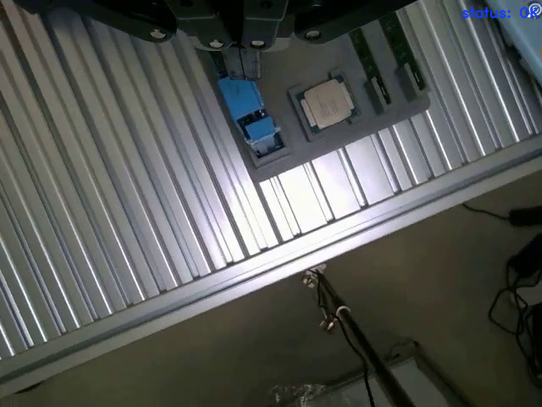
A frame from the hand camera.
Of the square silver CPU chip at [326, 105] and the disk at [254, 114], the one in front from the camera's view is the disk.
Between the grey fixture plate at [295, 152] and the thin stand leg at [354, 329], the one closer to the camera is the grey fixture plate.
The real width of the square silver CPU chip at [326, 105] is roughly 4.8 centimeters.
